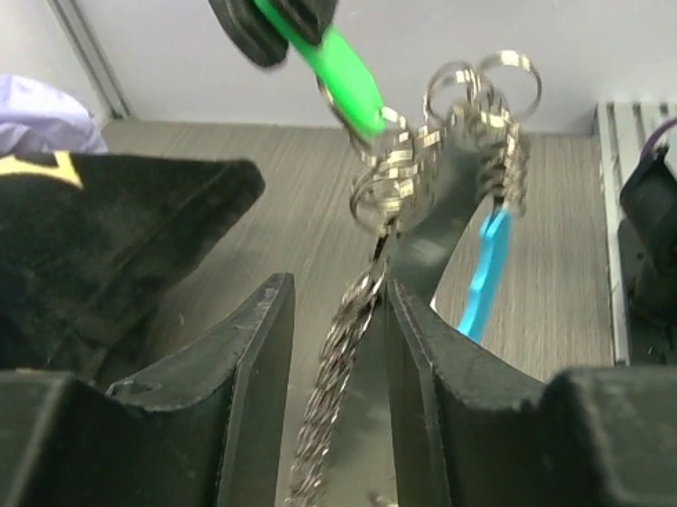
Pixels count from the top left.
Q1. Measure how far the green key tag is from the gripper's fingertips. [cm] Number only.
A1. 5.8

